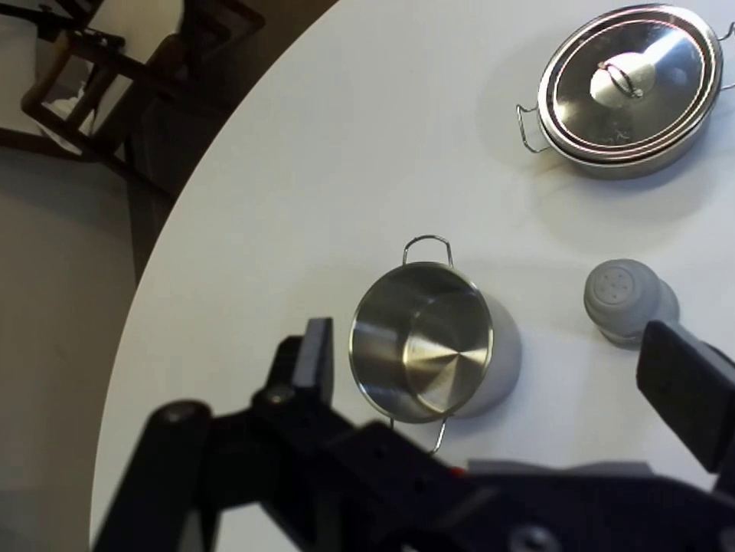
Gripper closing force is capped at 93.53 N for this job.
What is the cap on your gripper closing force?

93.53 N

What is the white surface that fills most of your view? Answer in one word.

Table

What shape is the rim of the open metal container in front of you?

Its rim is round.

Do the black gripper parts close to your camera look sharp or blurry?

They look somewhat blurry compared with the objects on the white surface.

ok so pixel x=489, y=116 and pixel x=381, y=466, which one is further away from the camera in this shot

pixel x=489, y=116

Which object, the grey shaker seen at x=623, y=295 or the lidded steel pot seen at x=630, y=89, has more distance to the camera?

the lidded steel pot

